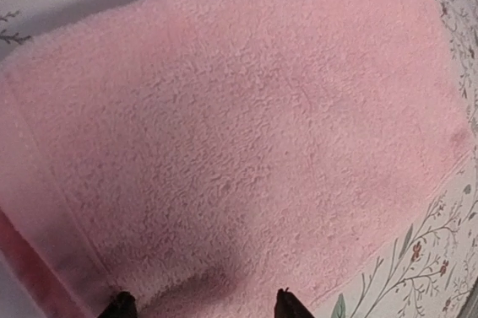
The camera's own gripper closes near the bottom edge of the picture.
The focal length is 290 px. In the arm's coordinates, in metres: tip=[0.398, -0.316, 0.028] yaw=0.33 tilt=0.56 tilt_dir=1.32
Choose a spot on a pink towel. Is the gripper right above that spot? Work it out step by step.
Pink towel: at (203, 149)
Spot straight below the gripper: (196, 292)
Offset right in the picture ≈ 0.003 m
Offset up in the picture ≈ 0.056 m
Picture right, in the arm's axes = (cos(yaw), sin(yaw)) = (cos(0.33), sin(0.33)) = (0.946, 0.324)
Picture up, in the arm's axes = (-sin(yaw), cos(yaw)) = (-0.324, 0.946)
Move = offset right · picture right + offset up · picture up = 0.003 · (0.946, 0.324) + 0.056 · (-0.324, 0.946) = (-0.015, 0.054) m
New position = tip + move = (0.398, -0.316) + (-0.015, 0.054) = (0.383, -0.262) m
Length of the move = √((-0.015)² + 0.054²) = 0.056 m
Lined up (within 0.02 m)? 0.056 ≥ 0.02, so no
